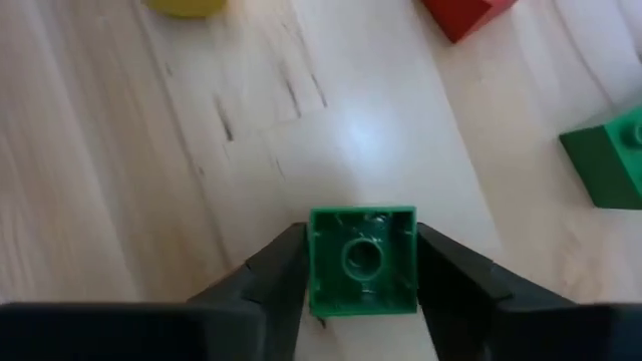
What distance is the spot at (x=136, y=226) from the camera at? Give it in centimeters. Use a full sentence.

Measured from the camera, the spot at (x=136, y=226) is 11.6 cm away.

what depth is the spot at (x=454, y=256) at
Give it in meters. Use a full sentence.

Looking through the camera, the spot at (x=454, y=256) is about 0.077 m away.

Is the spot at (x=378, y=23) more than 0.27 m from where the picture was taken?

no

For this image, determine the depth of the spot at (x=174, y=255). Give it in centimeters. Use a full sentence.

The camera is separated from the spot at (x=174, y=255) by 11.6 cm.

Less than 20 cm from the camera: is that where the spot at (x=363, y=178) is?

yes

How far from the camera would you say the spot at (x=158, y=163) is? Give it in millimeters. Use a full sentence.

Measured from the camera, the spot at (x=158, y=163) is 117 mm away.

